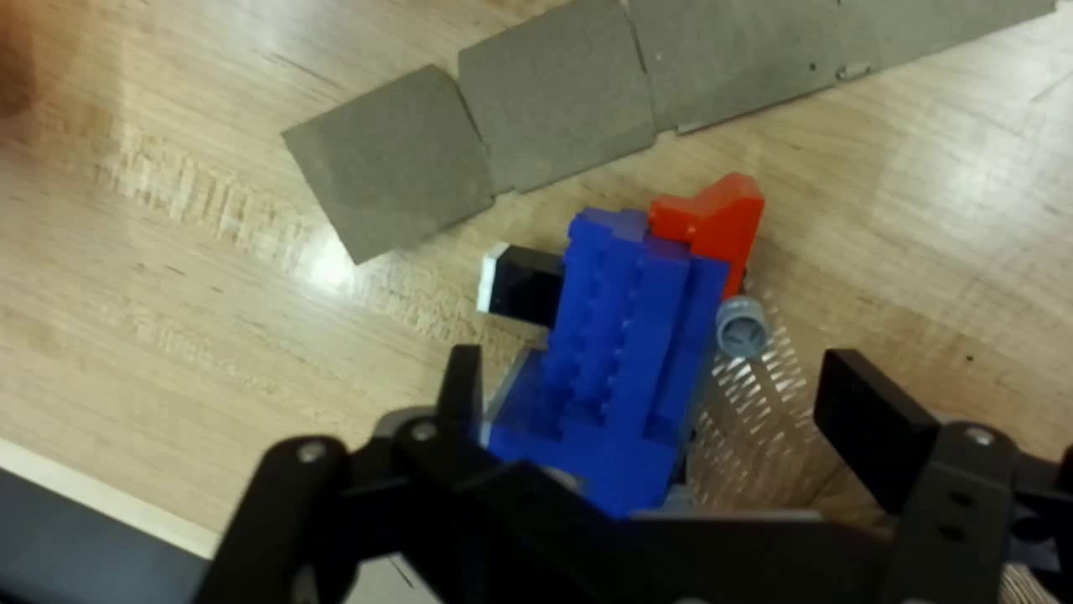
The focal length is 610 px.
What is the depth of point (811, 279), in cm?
18.7
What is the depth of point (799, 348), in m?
0.195
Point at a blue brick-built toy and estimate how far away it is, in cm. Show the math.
Position in the image: (593, 413)
Opposite edges: (569, 473), (669, 240)
Size in pixels = √((669 − 569)² + (473 − 240)²) = 254 px
Actual size ≈ 6.4 cm
Depth = focal length × actual size ÷ size in pixels = 610 × 6.4 ÷ 254 = 15.4 cm
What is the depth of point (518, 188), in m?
0.187
